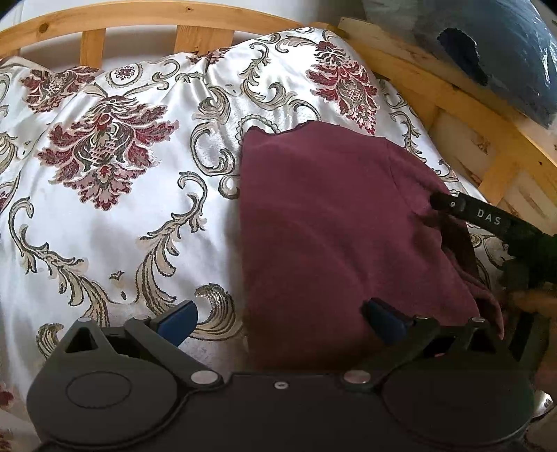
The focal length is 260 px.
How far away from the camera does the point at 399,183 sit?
0.234 metres

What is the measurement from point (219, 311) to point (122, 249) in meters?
0.093

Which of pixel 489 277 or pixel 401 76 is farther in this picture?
pixel 401 76

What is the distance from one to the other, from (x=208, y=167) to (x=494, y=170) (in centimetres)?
43.6

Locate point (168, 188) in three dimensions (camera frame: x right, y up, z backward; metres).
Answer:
(-0.110, 0.049, -0.233)

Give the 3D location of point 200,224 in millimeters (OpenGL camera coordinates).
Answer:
(-70, 14, -219)

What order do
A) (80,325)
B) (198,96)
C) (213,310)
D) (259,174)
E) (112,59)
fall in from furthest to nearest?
(112,59) > (198,96) > (259,174) > (213,310) > (80,325)

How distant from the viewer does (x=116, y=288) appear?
0.526 feet

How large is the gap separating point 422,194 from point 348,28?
0.546m

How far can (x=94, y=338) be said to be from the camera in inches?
2.69

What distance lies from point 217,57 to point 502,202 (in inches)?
21.56

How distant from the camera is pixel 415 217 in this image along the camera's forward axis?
0.211 meters

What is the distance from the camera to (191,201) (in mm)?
233

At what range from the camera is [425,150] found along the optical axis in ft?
1.174

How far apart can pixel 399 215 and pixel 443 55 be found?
0.340 meters

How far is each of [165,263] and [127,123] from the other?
7.01 inches

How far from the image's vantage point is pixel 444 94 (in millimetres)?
341

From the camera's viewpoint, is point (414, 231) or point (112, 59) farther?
point (112, 59)

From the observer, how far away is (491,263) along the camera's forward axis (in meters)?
0.207

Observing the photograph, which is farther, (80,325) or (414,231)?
(414,231)

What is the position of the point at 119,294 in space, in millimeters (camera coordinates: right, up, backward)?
(-116, -39, -159)

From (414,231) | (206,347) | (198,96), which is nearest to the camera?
(206,347)

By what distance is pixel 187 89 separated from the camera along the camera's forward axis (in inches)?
11.56
